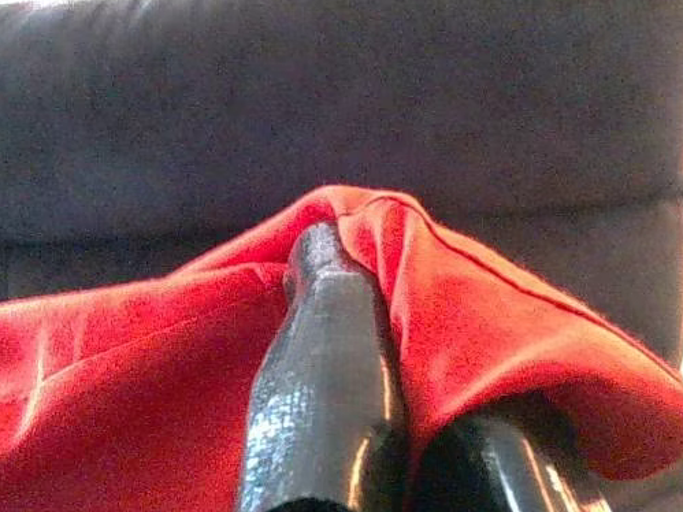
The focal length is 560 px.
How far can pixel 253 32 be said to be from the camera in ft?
1.167

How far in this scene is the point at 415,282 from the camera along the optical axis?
66mm

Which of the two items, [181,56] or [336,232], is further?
[181,56]

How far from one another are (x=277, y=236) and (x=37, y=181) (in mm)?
390

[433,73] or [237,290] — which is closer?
[237,290]

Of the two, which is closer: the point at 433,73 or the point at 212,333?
the point at 212,333

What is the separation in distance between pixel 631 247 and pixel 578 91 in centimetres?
11.7

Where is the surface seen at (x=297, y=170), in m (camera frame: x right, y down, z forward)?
(-0.030, -0.059, 0.379)

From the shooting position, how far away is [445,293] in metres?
0.066

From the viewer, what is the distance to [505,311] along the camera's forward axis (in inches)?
2.55

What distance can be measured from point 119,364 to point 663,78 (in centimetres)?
36.3

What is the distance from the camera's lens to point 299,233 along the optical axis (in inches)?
3.97

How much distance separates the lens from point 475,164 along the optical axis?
0.365 metres

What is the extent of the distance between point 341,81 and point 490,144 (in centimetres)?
10.4

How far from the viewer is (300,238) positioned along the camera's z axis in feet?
0.303

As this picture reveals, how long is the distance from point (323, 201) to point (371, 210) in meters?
0.020

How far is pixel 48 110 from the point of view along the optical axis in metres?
0.395

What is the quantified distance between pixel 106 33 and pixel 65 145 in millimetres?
88

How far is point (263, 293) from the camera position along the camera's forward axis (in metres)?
0.096

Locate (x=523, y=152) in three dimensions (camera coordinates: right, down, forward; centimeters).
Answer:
(11.7, -6.7, 36.1)

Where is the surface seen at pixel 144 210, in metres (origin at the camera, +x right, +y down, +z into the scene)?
(-0.149, -0.035, 0.411)
